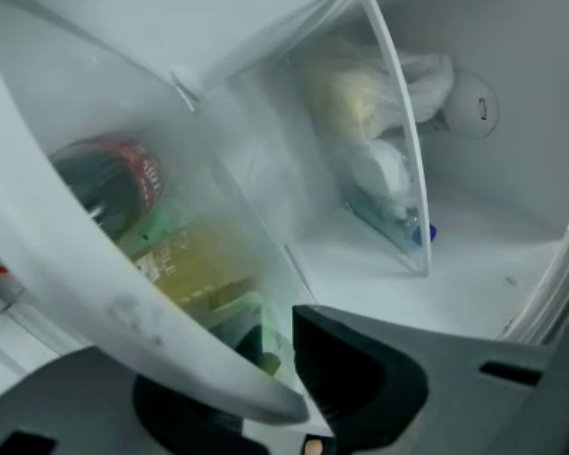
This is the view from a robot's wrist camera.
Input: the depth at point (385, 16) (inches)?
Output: ~10.5 inches
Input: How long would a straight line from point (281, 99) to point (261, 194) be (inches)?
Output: ~8.4 inches
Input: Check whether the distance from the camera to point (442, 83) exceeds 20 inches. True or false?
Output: False
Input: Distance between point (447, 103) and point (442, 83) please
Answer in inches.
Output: ~2.6 inches
